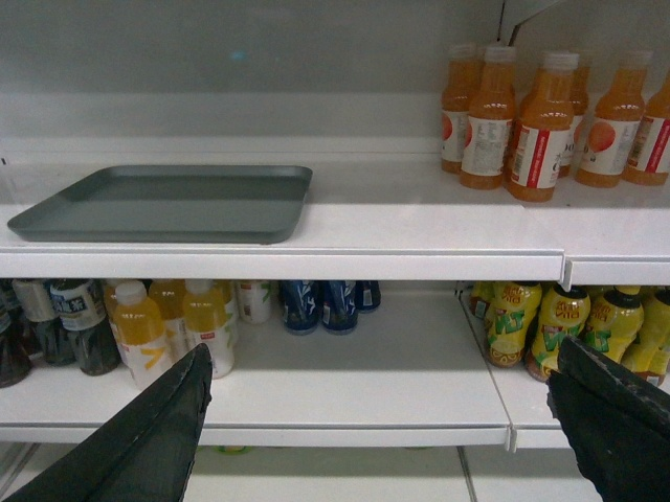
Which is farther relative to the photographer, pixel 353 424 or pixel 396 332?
pixel 396 332

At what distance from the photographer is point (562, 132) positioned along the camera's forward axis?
22.34 inches

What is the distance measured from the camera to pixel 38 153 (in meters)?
0.767

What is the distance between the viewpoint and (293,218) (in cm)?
52.7

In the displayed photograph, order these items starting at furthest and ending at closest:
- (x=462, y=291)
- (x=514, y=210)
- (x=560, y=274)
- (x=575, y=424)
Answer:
(x=462, y=291) > (x=514, y=210) > (x=560, y=274) > (x=575, y=424)

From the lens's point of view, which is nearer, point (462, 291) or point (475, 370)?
point (475, 370)

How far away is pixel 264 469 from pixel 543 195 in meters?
0.716

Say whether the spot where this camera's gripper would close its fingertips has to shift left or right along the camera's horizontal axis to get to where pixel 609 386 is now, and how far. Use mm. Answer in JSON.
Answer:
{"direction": "right", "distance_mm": 44}

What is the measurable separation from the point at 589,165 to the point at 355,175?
37.2 centimetres

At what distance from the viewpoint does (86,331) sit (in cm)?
66.0

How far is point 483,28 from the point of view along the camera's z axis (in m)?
0.666

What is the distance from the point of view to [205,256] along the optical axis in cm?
46.3

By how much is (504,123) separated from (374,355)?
433 mm

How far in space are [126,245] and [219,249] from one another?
10.8cm

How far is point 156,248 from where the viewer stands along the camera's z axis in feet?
1.546

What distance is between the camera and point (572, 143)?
64.9cm

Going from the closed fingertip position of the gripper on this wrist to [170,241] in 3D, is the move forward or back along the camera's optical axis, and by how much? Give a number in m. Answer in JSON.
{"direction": "forward", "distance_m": 0.376}

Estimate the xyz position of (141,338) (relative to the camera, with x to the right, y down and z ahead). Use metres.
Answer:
(-0.295, 0.118, 0.617)

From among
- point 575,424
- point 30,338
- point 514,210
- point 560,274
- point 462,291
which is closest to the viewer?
point 575,424

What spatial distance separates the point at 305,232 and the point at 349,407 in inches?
11.92

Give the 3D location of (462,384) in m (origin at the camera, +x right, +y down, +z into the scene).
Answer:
(0.198, 0.208, 0.689)

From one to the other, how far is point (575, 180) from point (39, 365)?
3.177 feet

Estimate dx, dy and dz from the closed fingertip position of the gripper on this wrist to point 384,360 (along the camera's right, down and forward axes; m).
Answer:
(0.067, 0.157, 0.639)

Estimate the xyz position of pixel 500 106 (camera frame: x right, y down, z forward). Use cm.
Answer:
(22.5, -21.7, 59.2)

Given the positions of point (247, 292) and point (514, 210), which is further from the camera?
point (247, 292)

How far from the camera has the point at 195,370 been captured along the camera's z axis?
0.088 metres

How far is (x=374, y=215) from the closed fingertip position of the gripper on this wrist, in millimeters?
462
